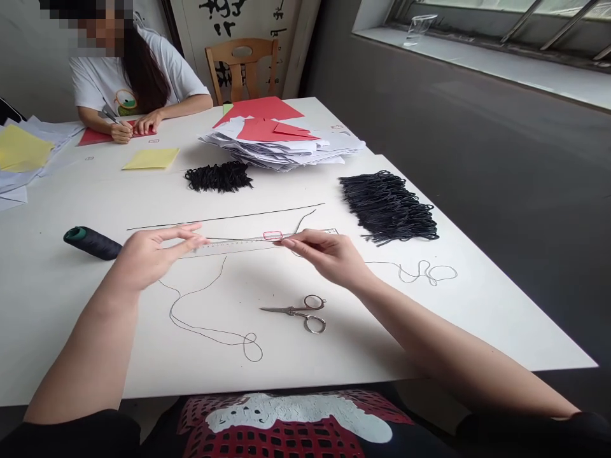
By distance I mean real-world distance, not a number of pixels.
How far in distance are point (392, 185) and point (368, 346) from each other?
42.7 centimetres

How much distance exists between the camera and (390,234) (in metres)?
0.480

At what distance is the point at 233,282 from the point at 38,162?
2.900ft

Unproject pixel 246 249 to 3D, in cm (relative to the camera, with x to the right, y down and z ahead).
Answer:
(-11.4, 5.5, 38.1)

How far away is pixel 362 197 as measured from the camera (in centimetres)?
51.9

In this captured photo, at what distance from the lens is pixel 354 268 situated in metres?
0.268

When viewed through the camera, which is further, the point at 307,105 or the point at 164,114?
the point at 307,105

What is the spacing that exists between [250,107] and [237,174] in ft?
2.011

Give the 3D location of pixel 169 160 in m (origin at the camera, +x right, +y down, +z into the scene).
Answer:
(-0.423, -0.297, 0.549)

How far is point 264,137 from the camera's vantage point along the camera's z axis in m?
0.564

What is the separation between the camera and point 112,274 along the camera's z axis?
15.1cm

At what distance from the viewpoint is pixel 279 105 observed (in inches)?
34.67

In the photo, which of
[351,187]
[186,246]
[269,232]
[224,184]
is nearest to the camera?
[186,246]

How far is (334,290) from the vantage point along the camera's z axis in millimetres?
371

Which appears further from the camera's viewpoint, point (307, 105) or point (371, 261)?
point (307, 105)

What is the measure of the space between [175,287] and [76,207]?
0.425 metres

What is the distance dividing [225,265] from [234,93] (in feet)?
5.066

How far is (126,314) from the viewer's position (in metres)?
0.156

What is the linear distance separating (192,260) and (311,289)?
22.7 cm

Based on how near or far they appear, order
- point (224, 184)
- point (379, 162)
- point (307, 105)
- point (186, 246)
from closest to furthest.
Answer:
point (186, 246) < point (224, 184) < point (379, 162) < point (307, 105)

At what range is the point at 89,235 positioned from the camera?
24.2 cm

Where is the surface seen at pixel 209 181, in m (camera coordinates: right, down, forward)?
(-0.240, -0.167, 0.475)

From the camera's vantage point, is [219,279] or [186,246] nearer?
[186,246]
